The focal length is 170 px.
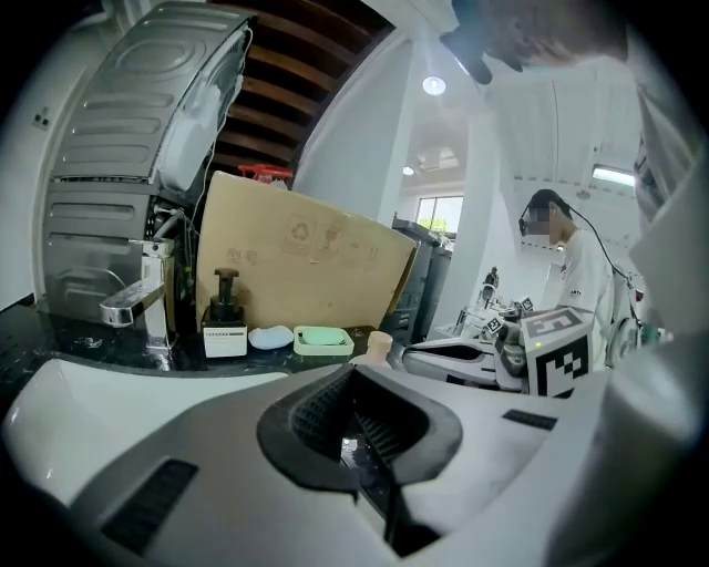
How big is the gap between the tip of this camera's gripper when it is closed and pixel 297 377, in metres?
0.048

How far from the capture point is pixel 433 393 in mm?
63

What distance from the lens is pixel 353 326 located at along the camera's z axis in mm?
467

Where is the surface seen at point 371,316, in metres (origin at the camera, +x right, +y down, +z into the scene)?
(0.053, 0.099, 0.498)

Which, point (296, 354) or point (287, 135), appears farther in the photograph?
point (287, 135)

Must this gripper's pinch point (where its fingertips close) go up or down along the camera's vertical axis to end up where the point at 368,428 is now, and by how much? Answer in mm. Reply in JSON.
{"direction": "down", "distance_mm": 28}

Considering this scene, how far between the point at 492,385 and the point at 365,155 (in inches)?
41.06

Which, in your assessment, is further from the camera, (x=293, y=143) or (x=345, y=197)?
(x=293, y=143)

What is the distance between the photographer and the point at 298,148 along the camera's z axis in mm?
1444

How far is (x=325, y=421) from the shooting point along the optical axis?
70 millimetres

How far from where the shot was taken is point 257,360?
0.240 meters

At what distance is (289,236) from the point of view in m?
0.283

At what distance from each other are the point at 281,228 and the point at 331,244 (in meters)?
0.101

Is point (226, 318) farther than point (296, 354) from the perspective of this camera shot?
No

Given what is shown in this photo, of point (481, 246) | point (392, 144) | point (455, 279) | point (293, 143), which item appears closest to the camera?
point (392, 144)

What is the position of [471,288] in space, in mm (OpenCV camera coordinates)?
(841, 36, 1061)

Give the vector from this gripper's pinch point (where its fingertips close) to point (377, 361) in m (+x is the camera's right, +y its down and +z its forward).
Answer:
(0.022, 0.048, 0.095)

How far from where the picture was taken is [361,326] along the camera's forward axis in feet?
1.586

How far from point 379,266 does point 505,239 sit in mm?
6076

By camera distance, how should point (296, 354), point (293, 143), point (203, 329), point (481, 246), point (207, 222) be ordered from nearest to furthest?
1. point (203, 329)
2. point (207, 222)
3. point (296, 354)
4. point (481, 246)
5. point (293, 143)

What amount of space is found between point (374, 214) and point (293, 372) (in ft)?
2.171

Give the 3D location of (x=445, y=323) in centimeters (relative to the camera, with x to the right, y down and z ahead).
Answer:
(71.9, 31.8, 120.0)

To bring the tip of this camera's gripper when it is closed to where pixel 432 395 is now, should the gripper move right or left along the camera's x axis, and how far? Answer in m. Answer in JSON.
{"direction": "right", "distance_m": 0.026}

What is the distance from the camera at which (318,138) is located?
1.471 meters

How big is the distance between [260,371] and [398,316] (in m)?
0.950

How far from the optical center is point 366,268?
1.330ft

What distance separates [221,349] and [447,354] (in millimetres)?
320
